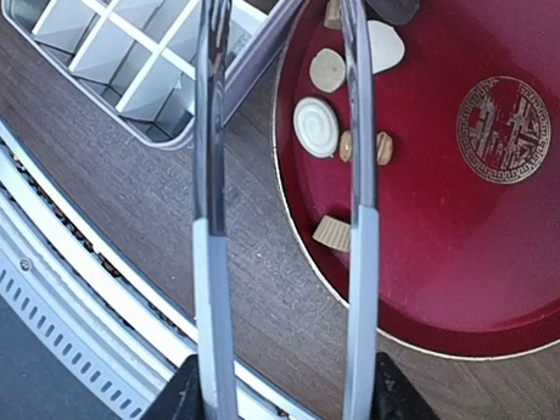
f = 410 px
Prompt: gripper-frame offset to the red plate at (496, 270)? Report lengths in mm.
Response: right: 144 mm; down: 86 mm; forward: 131 mm

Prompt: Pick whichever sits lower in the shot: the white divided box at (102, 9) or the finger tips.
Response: the finger tips

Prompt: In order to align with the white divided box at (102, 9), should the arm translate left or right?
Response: left

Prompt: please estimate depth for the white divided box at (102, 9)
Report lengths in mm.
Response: 228 mm

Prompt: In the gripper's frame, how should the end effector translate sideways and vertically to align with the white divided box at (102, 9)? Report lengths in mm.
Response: left: 112 mm; up: 76 mm

